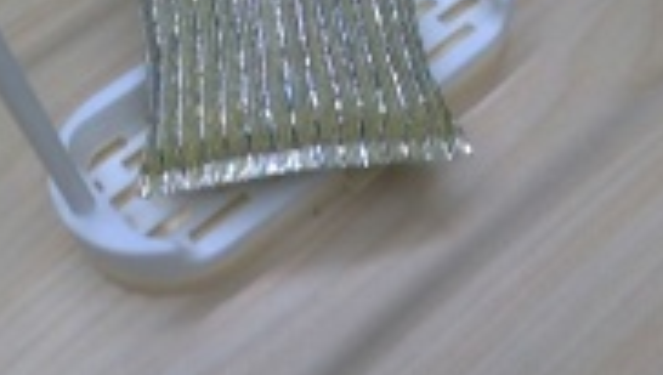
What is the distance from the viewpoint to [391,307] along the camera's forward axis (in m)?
0.231

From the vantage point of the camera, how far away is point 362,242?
24.3 cm

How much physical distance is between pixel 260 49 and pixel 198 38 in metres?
0.020

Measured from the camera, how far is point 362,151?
223mm

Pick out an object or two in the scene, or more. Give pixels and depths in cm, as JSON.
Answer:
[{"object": "sponge", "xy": [289, 5], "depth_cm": 25.0}]

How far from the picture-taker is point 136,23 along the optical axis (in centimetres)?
30.1

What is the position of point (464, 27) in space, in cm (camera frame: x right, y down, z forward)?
(4.4, -5.2, 27.0)

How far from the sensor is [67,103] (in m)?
0.283

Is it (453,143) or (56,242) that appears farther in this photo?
(56,242)

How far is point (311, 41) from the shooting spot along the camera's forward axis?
243mm

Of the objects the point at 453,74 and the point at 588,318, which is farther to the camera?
the point at 453,74

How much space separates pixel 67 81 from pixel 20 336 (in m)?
0.100

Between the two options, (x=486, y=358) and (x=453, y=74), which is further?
(x=453, y=74)

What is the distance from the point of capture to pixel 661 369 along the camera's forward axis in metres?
0.216

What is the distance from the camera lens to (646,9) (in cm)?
28.5

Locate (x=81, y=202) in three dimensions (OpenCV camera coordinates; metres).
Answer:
(-0.070, 0.004, 0.220)

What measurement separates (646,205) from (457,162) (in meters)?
0.058
